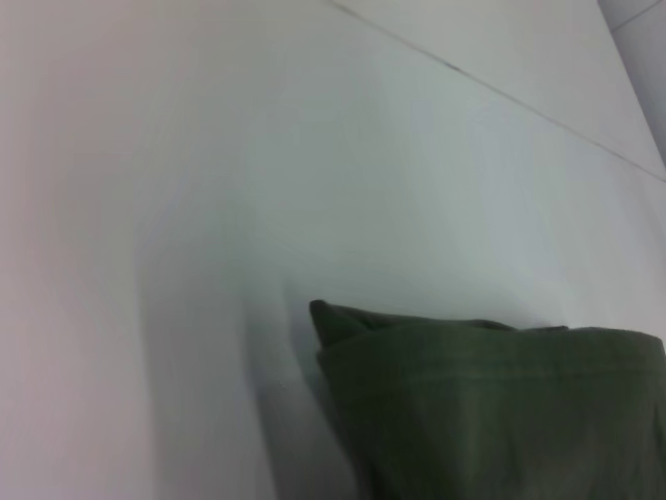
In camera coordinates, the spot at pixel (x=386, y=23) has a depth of 39.7 centimeters.
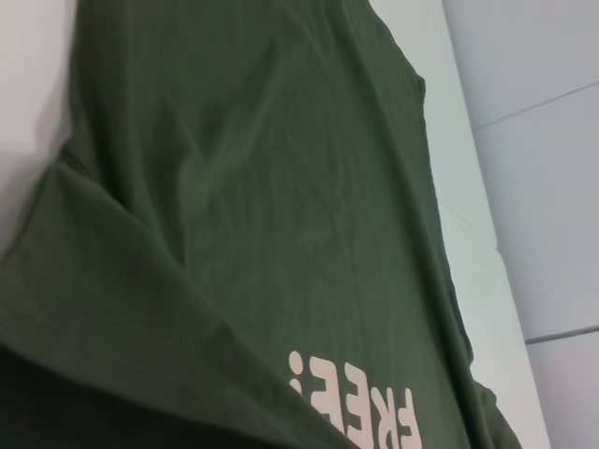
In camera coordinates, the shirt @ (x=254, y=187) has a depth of 34.3 centimeters.
